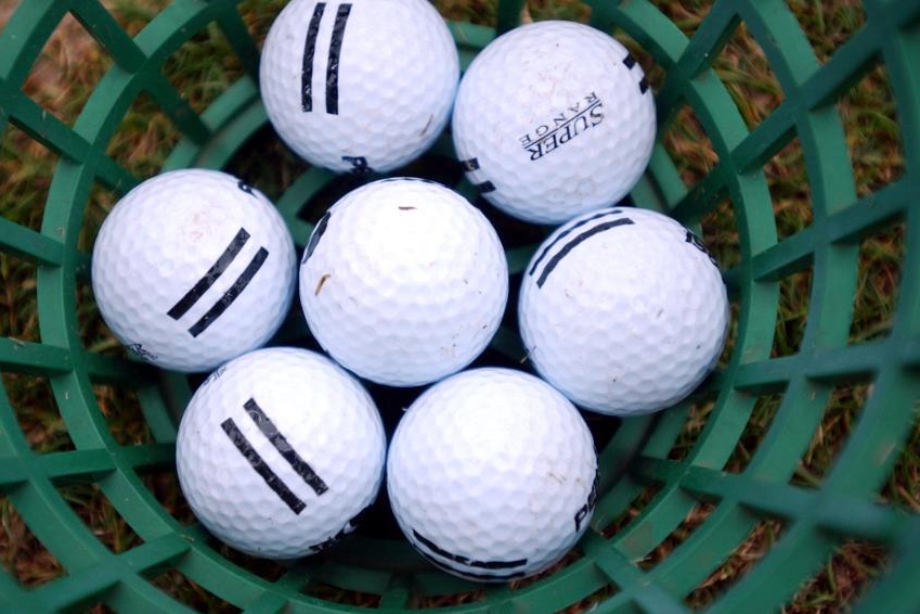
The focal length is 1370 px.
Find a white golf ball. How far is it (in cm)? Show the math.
Pixel: (492, 474)
Edges: (462, 372), (522, 576)
Apparent size = √((522 - 462)² + (576 - 372)²) = 213 px
Actual size ≈ 4.2 cm
Depth = focal length · actual size / apparent size = 1370 · 4.2 / 213 = 27.0 cm
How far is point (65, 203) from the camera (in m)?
0.295
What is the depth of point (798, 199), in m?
0.328
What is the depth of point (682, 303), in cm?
27.9
